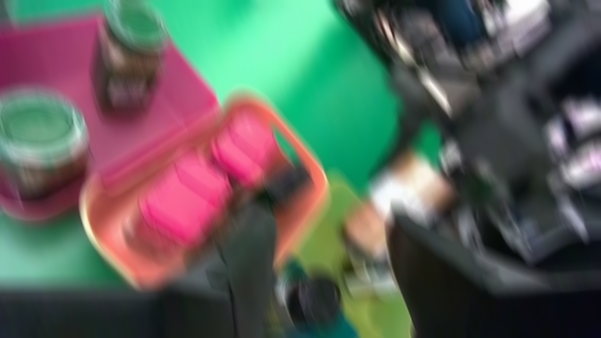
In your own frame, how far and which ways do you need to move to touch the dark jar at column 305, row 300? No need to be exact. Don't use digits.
one centimetre left, twelve centimetres down and nine centimetres forward
